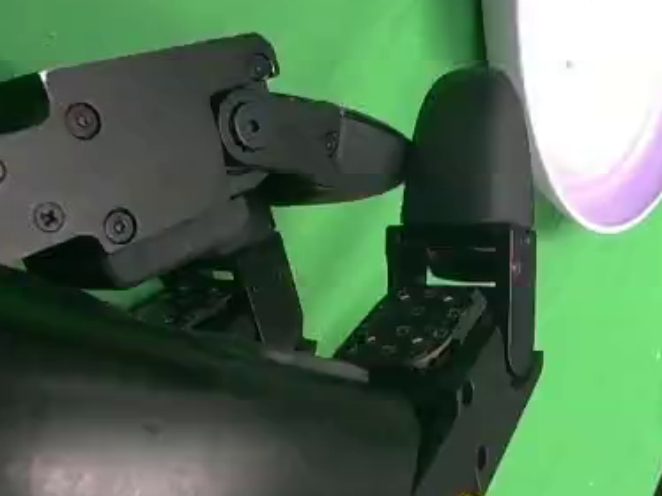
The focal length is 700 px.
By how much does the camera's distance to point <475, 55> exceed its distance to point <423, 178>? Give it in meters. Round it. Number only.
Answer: 0.10
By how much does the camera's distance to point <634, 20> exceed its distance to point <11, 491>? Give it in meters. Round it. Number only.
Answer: 0.24
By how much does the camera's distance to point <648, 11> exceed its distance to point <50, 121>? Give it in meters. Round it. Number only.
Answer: 0.22
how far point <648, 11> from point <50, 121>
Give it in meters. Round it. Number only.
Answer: 0.30
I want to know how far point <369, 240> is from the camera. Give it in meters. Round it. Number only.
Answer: 0.22
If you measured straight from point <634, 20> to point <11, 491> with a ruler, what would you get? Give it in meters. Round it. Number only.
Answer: 0.31
